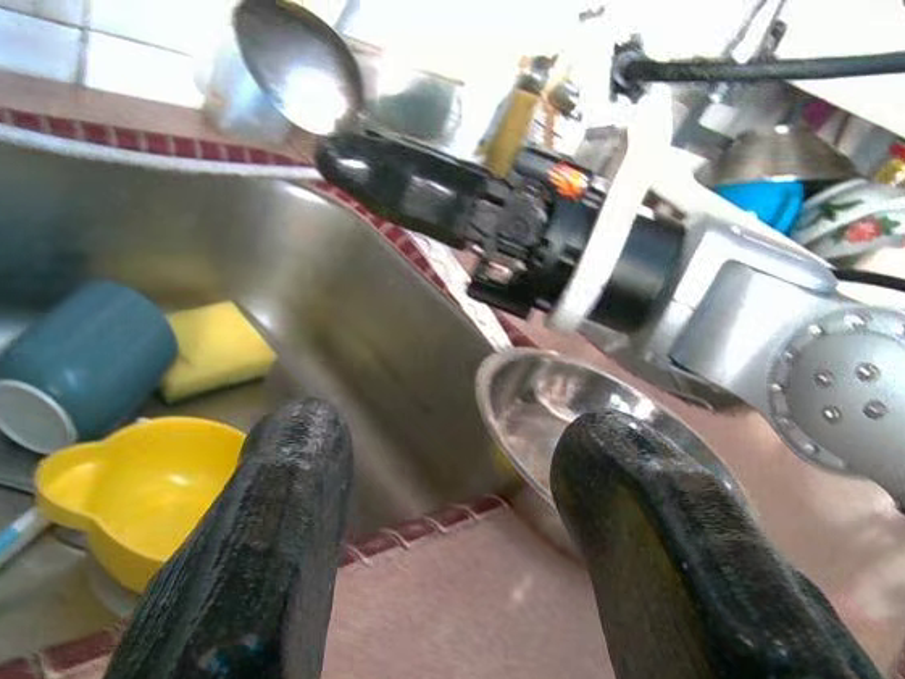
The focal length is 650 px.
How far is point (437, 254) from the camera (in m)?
0.463
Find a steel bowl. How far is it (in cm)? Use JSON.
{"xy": [531, 391], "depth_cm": 33.0}
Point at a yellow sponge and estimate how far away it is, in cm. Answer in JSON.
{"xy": [223, 350], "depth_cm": 48.8}
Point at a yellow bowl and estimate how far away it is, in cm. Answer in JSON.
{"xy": [137, 487], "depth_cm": 34.4}
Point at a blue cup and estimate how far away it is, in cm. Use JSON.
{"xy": [84, 366], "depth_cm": 36.6}
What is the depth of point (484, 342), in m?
0.419
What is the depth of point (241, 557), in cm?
6.3
